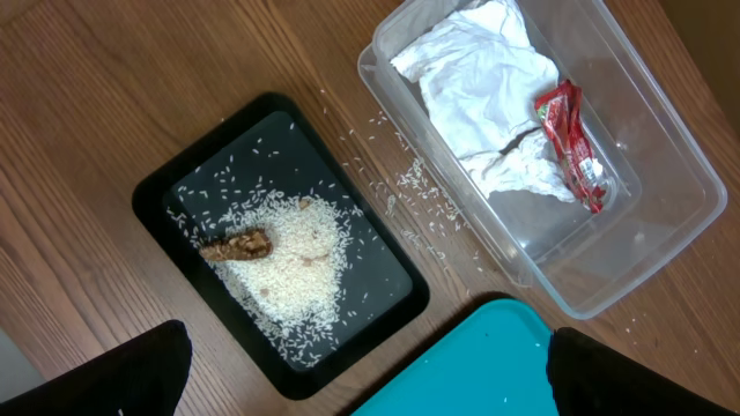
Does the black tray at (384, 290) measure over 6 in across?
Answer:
Yep.
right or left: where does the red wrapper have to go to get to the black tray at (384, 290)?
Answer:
left
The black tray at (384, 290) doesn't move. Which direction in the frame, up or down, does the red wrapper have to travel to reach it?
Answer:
down
